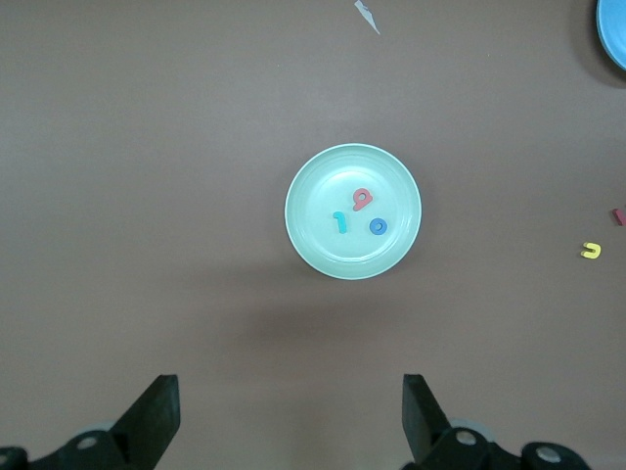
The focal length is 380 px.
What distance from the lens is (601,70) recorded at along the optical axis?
1.791 ft

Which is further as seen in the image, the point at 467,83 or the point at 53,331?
the point at 53,331

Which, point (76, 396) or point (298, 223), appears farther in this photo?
point (76, 396)

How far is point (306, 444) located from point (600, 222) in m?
0.59

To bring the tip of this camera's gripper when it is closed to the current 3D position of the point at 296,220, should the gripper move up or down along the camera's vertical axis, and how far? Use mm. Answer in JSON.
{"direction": "up", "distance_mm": 89}

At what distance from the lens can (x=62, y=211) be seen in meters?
0.57

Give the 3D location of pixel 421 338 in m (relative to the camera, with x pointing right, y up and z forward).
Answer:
(0.168, -0.158, 0.606)

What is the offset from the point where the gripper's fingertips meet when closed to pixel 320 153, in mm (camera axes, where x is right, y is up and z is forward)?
(16, 183, 370)

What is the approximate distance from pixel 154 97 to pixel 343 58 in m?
0.28

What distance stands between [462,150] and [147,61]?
0.47m

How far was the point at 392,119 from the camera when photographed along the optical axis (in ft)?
1.81

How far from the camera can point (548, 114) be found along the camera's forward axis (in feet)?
1.82

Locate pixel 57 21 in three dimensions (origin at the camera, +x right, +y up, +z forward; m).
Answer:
(-0.361, 0.304, 0.525)

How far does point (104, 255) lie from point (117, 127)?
19.2 cm

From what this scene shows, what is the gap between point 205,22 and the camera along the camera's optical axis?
0.53 meters

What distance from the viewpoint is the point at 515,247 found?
1.922 feet

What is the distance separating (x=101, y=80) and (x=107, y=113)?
4.5 centimetres

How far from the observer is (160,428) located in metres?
0.13

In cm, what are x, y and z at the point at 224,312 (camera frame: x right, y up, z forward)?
(-14.4, -11.5, 59.5)

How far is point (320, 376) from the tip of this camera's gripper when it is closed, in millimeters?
477

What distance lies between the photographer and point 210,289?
0.59m

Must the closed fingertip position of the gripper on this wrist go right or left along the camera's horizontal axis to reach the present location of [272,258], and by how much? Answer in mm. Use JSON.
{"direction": "left", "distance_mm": 57}

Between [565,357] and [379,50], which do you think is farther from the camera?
[565,357]

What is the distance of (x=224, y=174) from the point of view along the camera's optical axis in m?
0.56

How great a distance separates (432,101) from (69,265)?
23.67 inches
